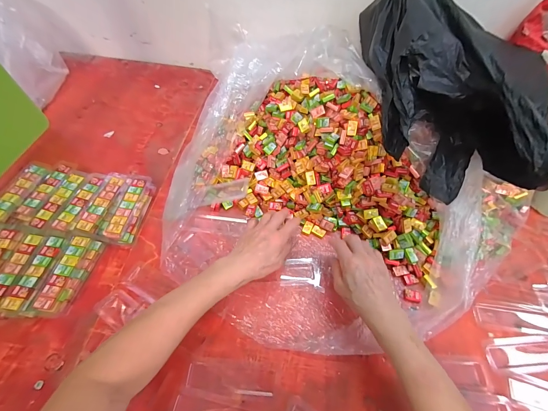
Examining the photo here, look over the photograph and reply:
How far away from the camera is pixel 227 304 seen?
43.5cm

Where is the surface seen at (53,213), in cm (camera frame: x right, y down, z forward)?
(-41.3, 1.5, 48.9)

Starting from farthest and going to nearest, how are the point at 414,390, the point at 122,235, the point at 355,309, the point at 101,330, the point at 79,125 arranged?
the point at 79,125, the point at 122,235, the point at 101,330, the point at 355,309, the point at 414,390

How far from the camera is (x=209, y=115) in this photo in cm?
50.2

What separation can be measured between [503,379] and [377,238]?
0.263 meters

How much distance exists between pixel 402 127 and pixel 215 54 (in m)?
0.486

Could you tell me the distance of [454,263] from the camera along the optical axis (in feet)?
1.406

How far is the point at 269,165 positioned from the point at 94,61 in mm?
732

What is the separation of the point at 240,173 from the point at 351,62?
12.25 inches

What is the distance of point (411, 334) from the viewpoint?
0.334 meters

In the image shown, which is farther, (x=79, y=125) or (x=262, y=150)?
(x=79, y=125)

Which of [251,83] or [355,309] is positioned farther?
[251,83]

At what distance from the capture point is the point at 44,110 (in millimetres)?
676

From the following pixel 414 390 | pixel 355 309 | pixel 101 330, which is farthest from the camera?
pixel 101 330

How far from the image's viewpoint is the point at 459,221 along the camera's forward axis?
43.6cm

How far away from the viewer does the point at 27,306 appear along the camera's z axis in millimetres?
401

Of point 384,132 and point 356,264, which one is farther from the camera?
point 384,132

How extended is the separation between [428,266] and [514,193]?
23.4 cm

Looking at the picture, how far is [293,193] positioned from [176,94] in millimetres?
485

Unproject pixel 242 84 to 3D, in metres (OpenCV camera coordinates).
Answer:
(-0.062, -0.238, 0.512)

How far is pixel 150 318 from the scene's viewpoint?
31.6 centimetres

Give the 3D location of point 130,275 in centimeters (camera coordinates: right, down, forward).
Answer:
(-25.1, 12.2, 45.5)

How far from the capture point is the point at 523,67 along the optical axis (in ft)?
1.590
